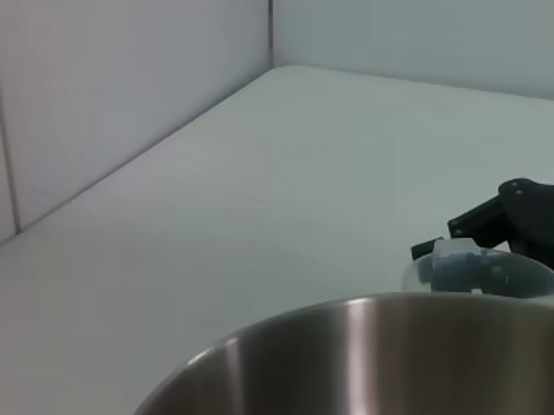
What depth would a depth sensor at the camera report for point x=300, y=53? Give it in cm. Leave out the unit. 95.3
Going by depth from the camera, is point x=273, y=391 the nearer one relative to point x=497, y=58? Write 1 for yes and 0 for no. 1
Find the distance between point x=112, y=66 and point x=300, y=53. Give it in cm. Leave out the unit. 29.4
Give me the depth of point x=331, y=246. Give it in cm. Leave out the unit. 61.6
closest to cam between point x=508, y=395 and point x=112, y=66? point x=508, y=395
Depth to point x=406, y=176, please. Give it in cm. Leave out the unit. 71.6
